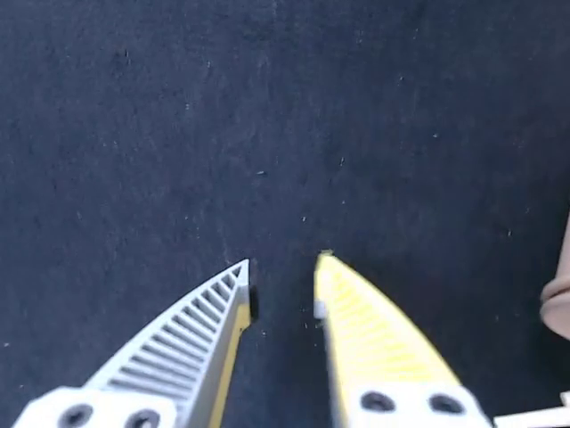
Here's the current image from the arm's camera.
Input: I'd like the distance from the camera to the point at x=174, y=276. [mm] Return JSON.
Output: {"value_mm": 156}
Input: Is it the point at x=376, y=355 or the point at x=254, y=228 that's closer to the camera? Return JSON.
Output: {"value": "point at x=376, y=355"}
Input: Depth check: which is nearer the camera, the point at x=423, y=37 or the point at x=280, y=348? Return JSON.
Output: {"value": "point at x=280, y=348"}
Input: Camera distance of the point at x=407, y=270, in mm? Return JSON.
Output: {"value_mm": 151}
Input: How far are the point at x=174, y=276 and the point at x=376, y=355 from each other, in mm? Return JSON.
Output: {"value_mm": 91}
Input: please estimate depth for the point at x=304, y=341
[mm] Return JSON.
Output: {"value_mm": 147}
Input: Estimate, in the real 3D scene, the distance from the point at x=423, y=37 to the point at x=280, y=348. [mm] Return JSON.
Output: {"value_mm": 140}
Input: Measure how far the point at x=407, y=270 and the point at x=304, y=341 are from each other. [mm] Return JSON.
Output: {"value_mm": 46}
